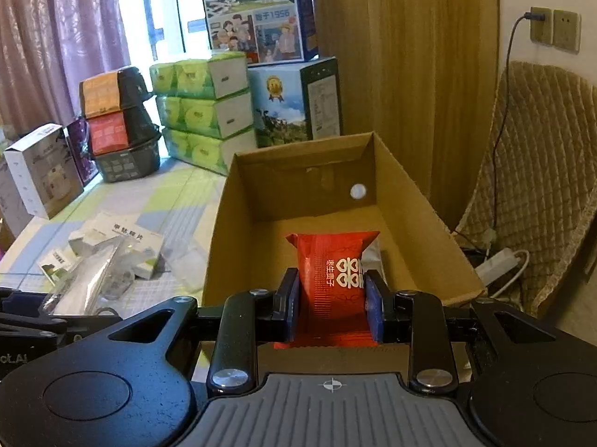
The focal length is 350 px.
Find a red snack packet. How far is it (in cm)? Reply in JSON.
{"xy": [331, 278], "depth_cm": 13.4}
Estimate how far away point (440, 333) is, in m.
0.074
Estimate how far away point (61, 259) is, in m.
0.460
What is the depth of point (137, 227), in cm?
49.5
